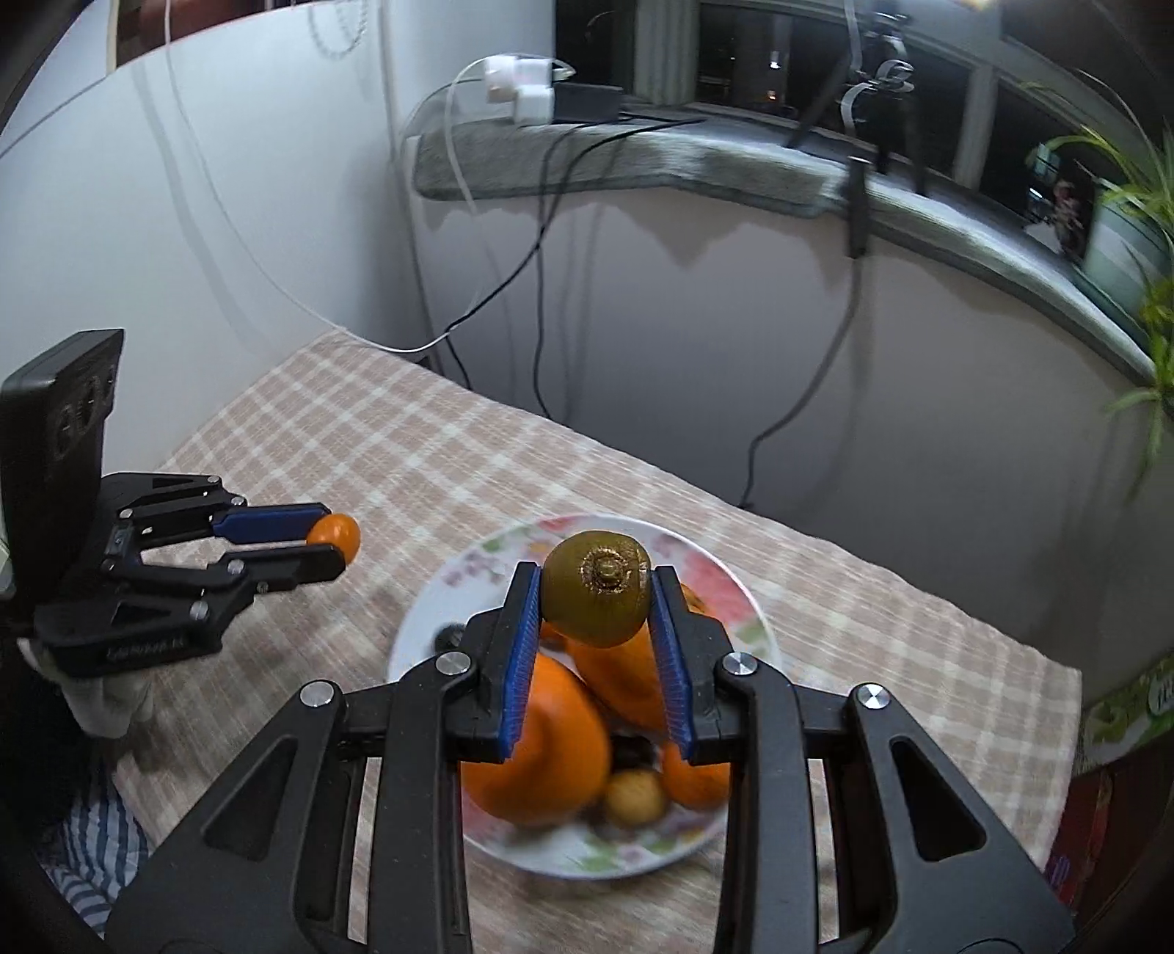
- Measure how far the green-brown kiwi at (x=597, y=583) and the plate at (x=456, y=587) are from each other. Answer in a sentence.
- The distance from the green-brown kiwi to the plate is 13.3 centimetres.
- For this image, determine the depth of the plate. Answer in a sentence.
- The estimated depth of the plate from the camera is 21.3 centimetres.
- Determine the physical width of the green-brown kiwi. Answer in a sentence.
- From the image, the width of the green-brown kiwi is estimated at 2.7 centimetres.
- In this picture, how far from the camera is the green-brown kiwi? Answer in a sentence.
- Relative to the camera, the green-brown kiwi sits at a depth of 10.5 centimetres.
